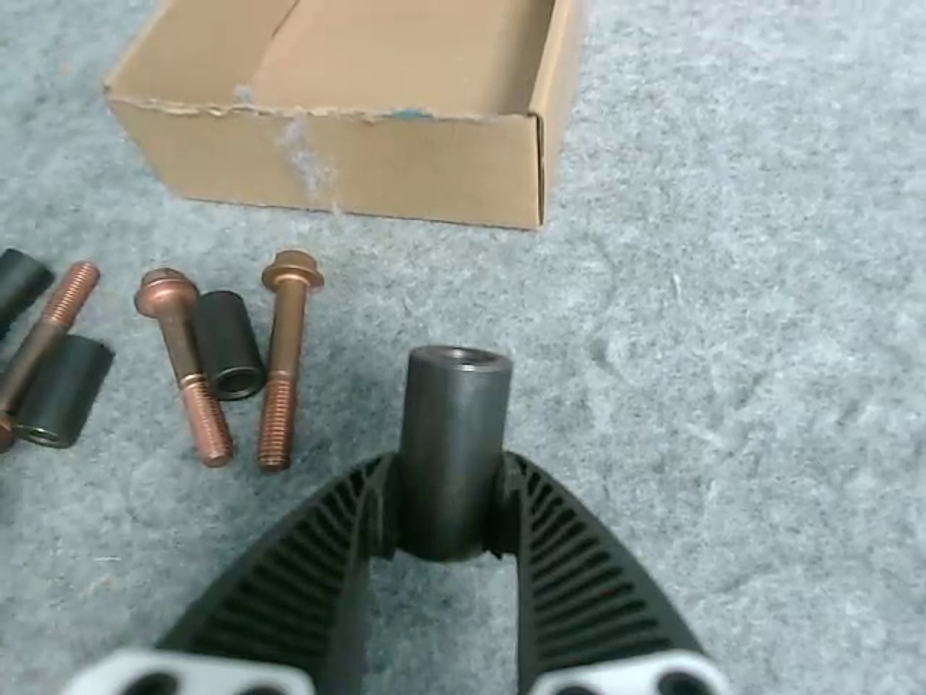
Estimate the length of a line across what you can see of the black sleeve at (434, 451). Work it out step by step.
Physical span ≈ 1.9 cm
Endpoints: (399, 448), (499, 459)
Span in the image = √((499 − 399)² + (459 − 448)²) = 101 px
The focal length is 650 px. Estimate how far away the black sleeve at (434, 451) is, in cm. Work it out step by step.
Depth = focal length × physical span ÷ span in the image = 650 × 1.9 ÷ 101 = 12.2 cm
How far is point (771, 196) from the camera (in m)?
0.235
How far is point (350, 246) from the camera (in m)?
0.243
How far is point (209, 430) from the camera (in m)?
0.203
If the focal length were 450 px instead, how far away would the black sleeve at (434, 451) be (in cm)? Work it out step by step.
Depth = focal length × physical span ÷ span in the image = 450 × 1.9 ÷ 101 = 8.5 cm
